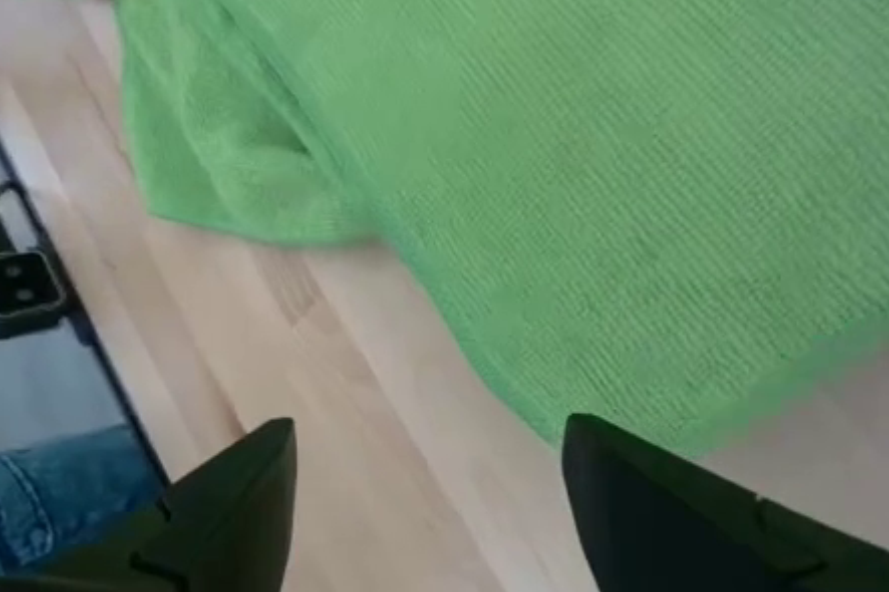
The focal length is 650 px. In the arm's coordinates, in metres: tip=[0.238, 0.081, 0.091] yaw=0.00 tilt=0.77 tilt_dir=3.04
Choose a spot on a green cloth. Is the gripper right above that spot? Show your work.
Green cloth: pixel (669, 157)
Going straight down, the gripper lands at: (630, 337)
Gap right in the picture ≈ 0.002 m
Gap up in the picture ≈ 0.045 m
Picture right, in the arm's axes = (cos(yaw), sin(yaw)) = (cos(0.00), sin(0.00)) = (1.000, 0.000)
Picture up, in the arm's axes = (-sin(yaw), cos(yaw)) = (0.000, 1.000)
Move = gap right · picture right + gap up · picture up = 0.002 · (1.000, 0.000) + 0.045 · (0.000, 1.000) = (0.002, 0.045) m
New position = tip + move = (0.238, 0.081) + (0.002, 0.045) = (0.240, 0.126) m
Length of the move = √(0.002² + 0.045²) = 0.045 m
Lined up (within 0.02 m)? 0.045 ≥ 0.02, so no
